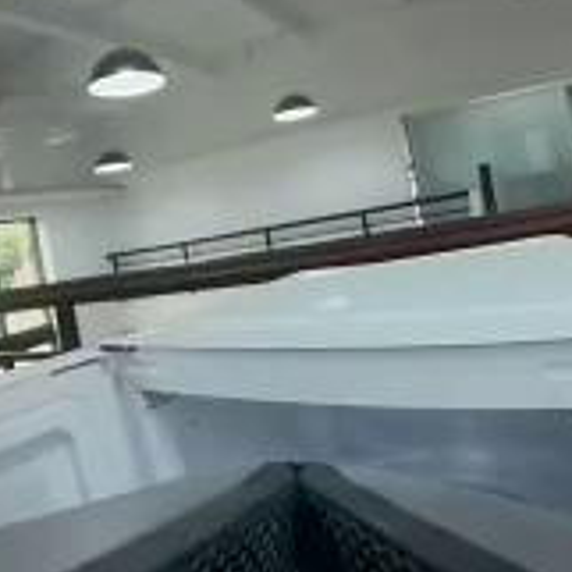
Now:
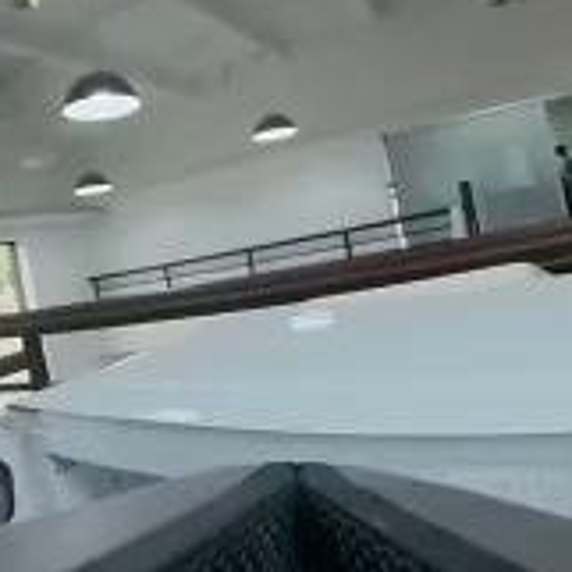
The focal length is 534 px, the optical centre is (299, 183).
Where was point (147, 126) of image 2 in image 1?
[169, 104]
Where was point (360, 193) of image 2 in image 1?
[379, 175]
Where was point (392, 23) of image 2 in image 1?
[414, 4]
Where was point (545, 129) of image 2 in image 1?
[565, 115]
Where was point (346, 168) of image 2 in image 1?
[365, 150]
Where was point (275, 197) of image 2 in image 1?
[294, 177]
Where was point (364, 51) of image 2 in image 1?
[385, 32]
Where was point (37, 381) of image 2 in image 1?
[60, 348]
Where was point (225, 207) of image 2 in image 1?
[245, 186]
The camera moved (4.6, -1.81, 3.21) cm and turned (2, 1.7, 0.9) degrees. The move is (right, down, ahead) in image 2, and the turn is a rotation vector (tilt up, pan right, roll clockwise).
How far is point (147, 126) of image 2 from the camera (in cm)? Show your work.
In image 1: (169, 104)
Lens distortion: small
With the camera's turn undone = (169, 104) rotated by (-2, -1.7, -0.9) degrees = (152, 125)
Parallax in x = 152 - 147 = 5 px, too small to triangulate
Estimated depth ≈ 628.7 cm
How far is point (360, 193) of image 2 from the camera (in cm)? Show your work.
In image 1: (379, 175)
Lens distortion: small
With the camera's turn undone = (379, 175) rotated by (-2, -1.7, -0.9) degrees = (363, 193)
Parallax in x = 363 - 360 = 3 px, too small to triangulate
Estimated depth ≈ 593.2 cm
